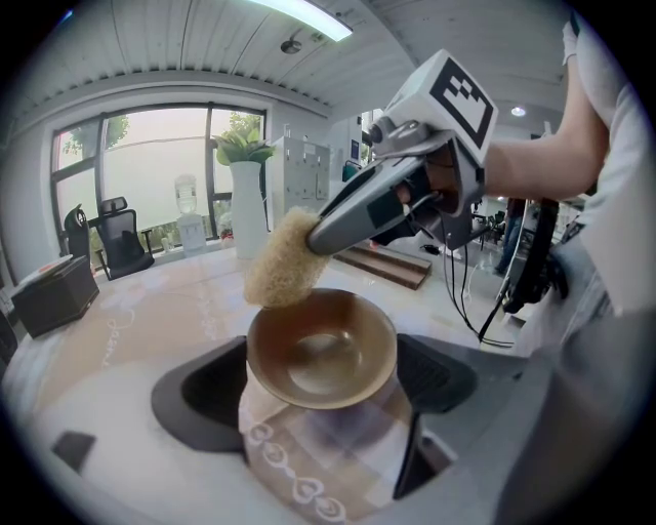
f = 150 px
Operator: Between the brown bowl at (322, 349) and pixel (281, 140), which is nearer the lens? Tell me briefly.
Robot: The brown bowl at (322, 349), it seems.
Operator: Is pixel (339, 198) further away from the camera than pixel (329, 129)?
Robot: No.
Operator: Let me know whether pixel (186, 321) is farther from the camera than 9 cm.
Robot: Yes.
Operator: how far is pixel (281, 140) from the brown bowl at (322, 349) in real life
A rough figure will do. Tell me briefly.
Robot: About 252 cm, straight-line.
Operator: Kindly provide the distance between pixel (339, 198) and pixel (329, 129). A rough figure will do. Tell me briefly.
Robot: Close to 365 cm.
